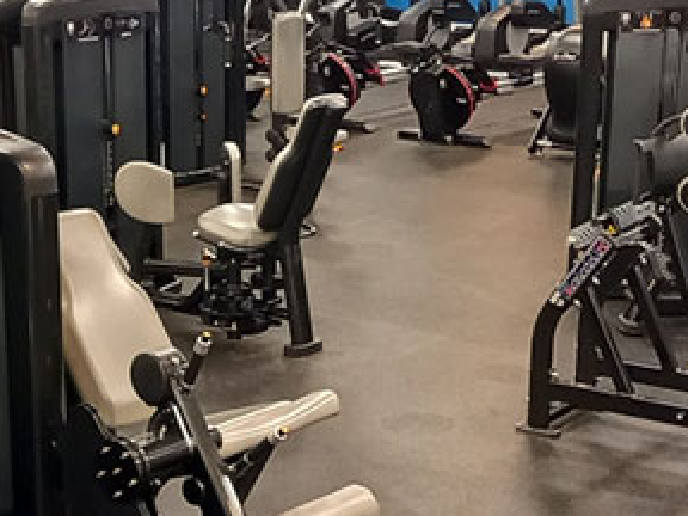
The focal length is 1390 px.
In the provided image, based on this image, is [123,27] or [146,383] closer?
[146,383]

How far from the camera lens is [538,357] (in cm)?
426

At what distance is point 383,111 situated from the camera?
9.99 metres

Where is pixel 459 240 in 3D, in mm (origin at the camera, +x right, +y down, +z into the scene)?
(546, -86, 6605)

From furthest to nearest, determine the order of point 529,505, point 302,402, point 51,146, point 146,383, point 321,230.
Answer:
point 321,230 → point 51,146 → point 529,505 → point 302,402 → point 146,383

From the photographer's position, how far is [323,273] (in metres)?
6.02

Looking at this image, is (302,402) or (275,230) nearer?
(302,402)

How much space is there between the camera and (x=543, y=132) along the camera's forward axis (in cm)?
862

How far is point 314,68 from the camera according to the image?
8749 millimetres

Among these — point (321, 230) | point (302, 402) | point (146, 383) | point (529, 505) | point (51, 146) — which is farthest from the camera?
point (321, 230)

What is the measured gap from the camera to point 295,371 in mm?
4842

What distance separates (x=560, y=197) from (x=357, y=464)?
12.2 feet

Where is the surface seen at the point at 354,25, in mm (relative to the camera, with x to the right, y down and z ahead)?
(78, -1733, 10285)

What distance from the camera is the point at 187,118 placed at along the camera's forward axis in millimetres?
6186

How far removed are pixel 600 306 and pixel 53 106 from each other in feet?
6.61

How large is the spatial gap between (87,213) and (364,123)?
6632 mm

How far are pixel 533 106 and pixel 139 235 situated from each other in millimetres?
5495

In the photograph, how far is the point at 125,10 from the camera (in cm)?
510

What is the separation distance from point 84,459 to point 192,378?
27 centimetres

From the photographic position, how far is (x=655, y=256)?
4.22m

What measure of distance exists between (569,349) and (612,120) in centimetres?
92

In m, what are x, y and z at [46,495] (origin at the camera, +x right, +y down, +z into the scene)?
(-0.50, 0.40, 2.31)

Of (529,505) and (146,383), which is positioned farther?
(529,505)
